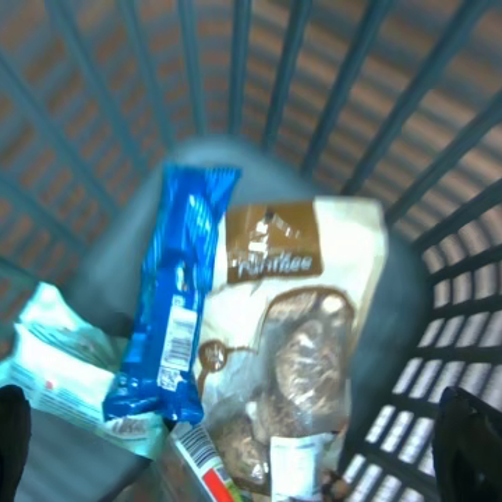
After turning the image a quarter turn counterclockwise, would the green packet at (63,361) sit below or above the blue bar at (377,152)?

below

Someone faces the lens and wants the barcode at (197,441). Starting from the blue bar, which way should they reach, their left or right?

right

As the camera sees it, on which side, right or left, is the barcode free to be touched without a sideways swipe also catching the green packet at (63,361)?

right

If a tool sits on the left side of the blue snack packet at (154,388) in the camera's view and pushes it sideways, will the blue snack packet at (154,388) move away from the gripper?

no

